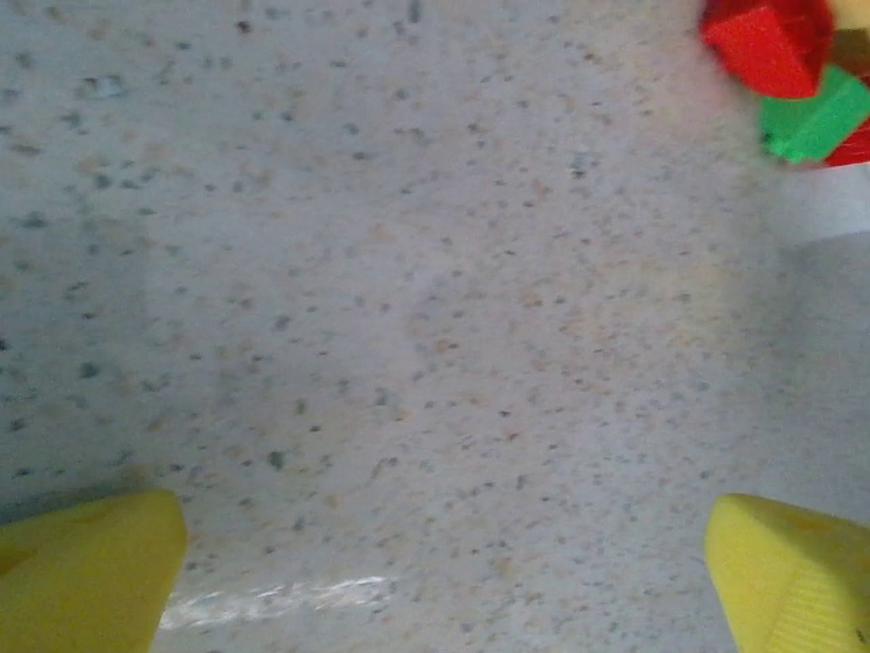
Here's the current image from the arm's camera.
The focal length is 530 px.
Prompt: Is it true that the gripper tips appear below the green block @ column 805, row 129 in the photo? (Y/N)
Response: Y.

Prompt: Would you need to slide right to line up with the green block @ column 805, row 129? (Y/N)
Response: Y

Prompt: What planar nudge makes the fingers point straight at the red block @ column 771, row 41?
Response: It needs 10.9 centimetres to the right and 7.8 centimetres up.

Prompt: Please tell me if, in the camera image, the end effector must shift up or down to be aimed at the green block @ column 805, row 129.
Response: Direction: up.

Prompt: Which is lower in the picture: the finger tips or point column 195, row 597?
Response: In the picture, point column 195, row 597 appears lower than the finger tips.

